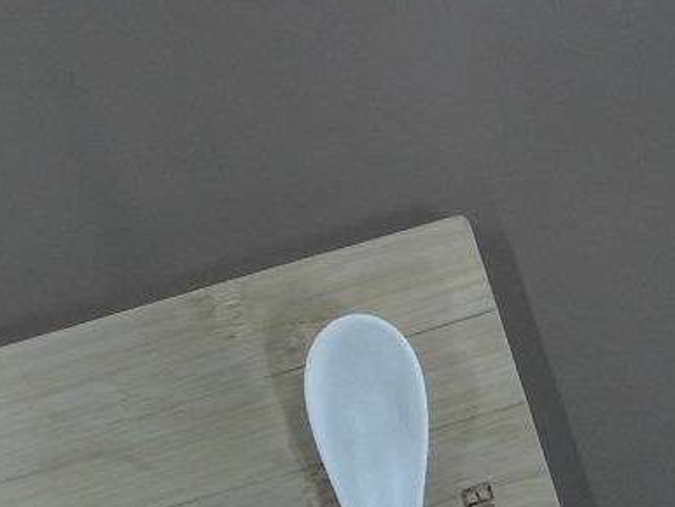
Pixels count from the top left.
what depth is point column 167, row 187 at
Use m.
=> 0.287 m.
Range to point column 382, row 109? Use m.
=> 0.288 m.
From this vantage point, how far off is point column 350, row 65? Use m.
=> 0.290 m.
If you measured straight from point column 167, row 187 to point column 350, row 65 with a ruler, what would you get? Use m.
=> 0.079 m.
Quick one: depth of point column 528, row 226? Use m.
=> 0.283 m.
